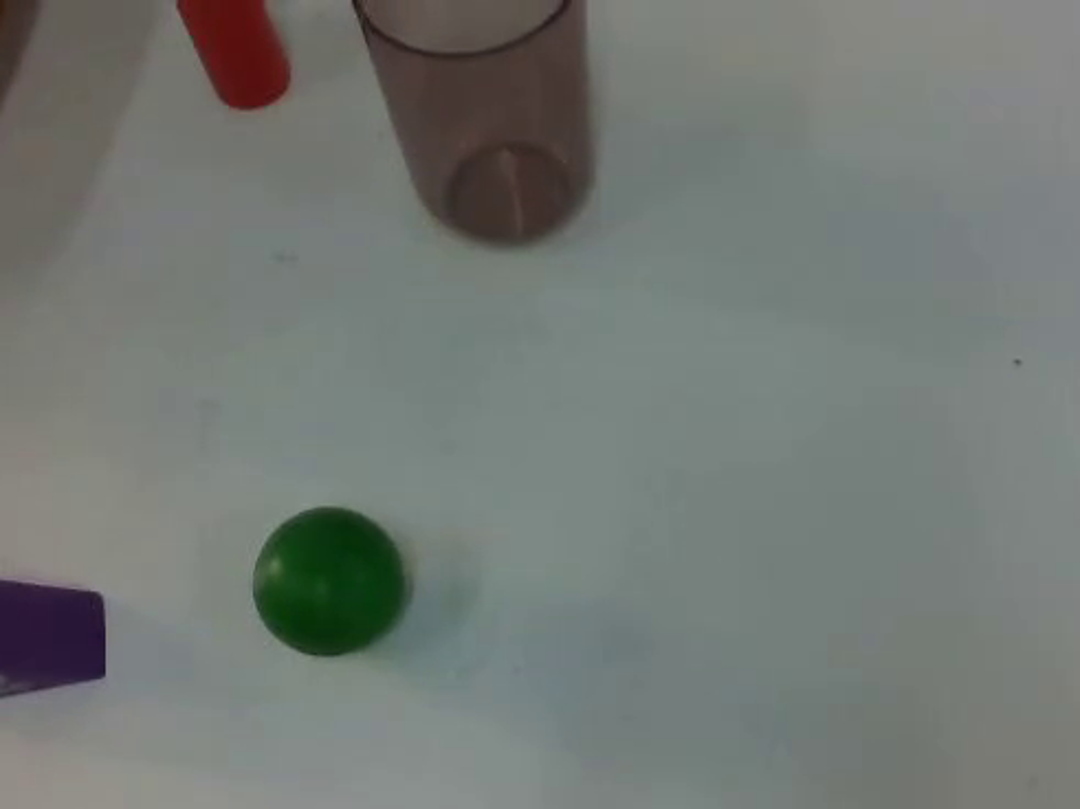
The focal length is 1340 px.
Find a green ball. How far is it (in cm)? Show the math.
Pixel: (328, 572)
Edge pixels: (254, 581), (405, 581)
Apparent size = 405 - 254 = 151 px
Real size ~ 4.4 cm
Distance from the camera = focal length * real size / apparent size = 1340 * 4.4 / 151 = 39.0 cm
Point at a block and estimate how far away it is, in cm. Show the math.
Pixel: (1, 638)
Edge pixels: (10, 581), (10, 693)
Apparent size = 693 - 581 = 112 px
Real size ~ 3.3 cm
Distance from the camera = focal length * real size / apparent size = 1340 * 3.3 / 112 = 39.5 cm
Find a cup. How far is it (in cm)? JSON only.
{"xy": [485, 78], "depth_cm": 38.7}
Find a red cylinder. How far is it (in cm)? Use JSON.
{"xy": [236, 38], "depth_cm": 47.4}
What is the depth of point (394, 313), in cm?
46.3
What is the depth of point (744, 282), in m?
0.46
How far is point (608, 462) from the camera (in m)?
0.43
